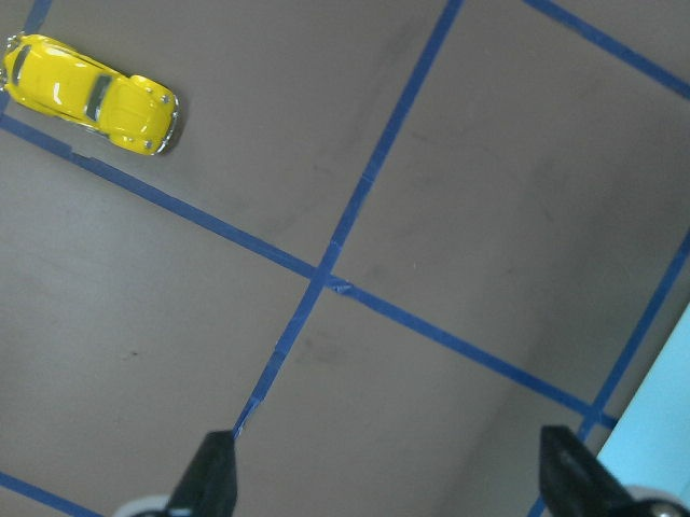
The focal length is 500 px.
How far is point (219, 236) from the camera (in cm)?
35.7
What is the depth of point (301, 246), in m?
0.36
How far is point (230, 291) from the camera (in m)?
0.36
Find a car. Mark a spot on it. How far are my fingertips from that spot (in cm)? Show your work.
Where the fingertips would meet: pixel (384, 438), depth ≈ 16.0 cm
Car: pixel (46, 75), depth ≈ 30.5 cm
Ahead = object depth - fingertip depth = 30.5 - 16.0 = 14.5 cm
Right of the fingertips ≈ -19.5 cm
Down from the fingertips ≈ -17.0 cm
Straight-line distance = sqrt(ahead^2 + right^2 + down^2) = sqrt(14.5^2 + (-19.5)^2 + (-17.0)^2) = 29.7 cm
